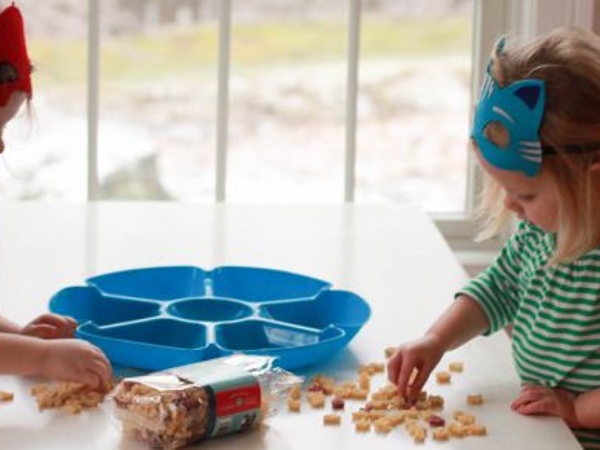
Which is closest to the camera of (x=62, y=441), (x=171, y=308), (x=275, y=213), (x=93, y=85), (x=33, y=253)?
(x=62, y=441)

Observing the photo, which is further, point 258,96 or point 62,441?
point 258,96

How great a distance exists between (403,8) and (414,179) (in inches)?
17.1

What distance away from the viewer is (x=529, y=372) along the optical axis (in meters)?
1.62

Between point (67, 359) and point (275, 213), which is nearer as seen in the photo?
point (67, 359)

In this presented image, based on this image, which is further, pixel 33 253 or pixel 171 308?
pixel 33 253

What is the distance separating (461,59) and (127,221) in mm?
1084

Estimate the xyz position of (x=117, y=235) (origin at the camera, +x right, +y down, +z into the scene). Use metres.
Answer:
(-0.32, 0.02, 2.33)

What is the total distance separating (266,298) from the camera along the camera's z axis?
1.95 meters

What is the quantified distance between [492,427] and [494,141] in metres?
0.32

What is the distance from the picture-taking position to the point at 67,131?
316cm

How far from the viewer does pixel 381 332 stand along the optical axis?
70.4 inches

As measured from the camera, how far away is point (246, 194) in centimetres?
329

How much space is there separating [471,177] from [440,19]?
394 millimetres

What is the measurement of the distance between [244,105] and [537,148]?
1.82 metres

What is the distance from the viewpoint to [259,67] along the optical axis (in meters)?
3.19

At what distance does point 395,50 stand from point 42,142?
870 mm

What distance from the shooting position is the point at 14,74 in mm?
1526

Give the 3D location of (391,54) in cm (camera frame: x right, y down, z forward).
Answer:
(22, -40, 317)

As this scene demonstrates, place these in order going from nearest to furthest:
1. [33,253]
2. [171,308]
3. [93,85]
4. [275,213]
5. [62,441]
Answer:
[62,441] < [171,308] < [33,253] < [275,213] < [93,85]

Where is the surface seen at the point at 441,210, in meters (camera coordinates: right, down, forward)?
(0.35, -0.04, 3.30)

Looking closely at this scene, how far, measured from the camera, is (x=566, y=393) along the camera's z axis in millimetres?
1570

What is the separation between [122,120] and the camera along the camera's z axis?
3.19 m
